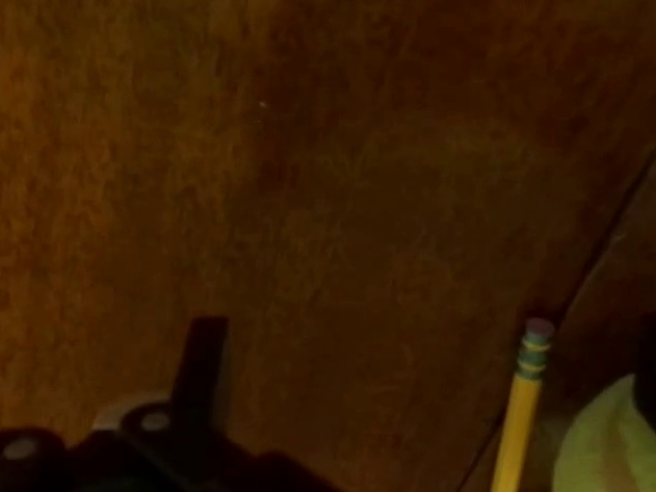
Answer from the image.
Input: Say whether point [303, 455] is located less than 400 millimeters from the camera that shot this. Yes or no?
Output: yes
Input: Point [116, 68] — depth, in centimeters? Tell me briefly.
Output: Relative to the camera, point [116, 68] sits at a depth of 16.8 centimeters.
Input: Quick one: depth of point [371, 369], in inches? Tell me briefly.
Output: Point [371, 369] sits 8.2 inches from the camera.
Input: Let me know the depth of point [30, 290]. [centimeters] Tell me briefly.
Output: From where the picture was taken, point [30, 290] is about 20.5 centimeters away.
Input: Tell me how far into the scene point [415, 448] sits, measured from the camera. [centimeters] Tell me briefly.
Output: Point [415, 448] is at a depth of 22.3 centimeters.
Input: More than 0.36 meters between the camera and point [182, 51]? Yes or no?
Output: no
